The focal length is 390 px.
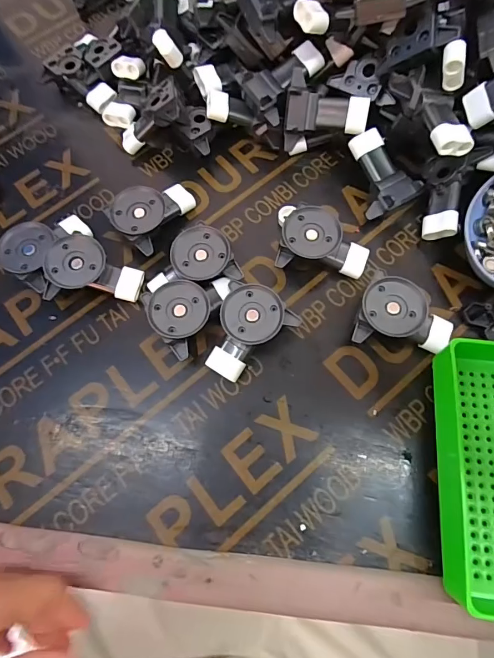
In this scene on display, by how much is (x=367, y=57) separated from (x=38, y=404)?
362 mm

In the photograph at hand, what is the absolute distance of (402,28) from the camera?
0.272 meters

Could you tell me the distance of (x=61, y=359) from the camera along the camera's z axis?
0.960 ft

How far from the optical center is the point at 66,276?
0.937 feet

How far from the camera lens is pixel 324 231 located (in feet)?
0.951

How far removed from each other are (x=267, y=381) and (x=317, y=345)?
0.149 ft

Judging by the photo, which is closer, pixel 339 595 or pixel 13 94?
pixel 339 595

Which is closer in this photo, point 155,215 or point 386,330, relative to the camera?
point 386,330

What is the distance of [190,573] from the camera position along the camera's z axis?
0.238 m

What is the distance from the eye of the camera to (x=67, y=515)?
0.845ft

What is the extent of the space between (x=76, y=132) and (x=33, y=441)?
0.905ft

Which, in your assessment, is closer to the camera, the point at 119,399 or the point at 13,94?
the point at 119,399

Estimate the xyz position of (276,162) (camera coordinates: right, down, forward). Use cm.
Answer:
(2.6, -14.6, 34.6)

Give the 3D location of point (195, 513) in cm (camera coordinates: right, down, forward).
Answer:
(-3.4, 11.9, 25.5)

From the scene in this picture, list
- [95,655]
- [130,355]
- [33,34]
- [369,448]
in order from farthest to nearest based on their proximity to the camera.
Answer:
[33,34] > [95,655] > [130,355] > [369,448]

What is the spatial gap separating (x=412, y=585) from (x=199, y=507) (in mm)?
134

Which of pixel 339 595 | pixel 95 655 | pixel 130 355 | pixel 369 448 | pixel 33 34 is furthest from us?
pixel 33 34

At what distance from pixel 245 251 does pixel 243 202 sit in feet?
0.155

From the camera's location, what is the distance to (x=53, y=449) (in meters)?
0.270

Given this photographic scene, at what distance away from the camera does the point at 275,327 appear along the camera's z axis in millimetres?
269

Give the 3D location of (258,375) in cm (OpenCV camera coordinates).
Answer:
(0.8, 3.3, 28.4)

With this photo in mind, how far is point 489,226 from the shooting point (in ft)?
0.990

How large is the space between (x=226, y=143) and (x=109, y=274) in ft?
0.524
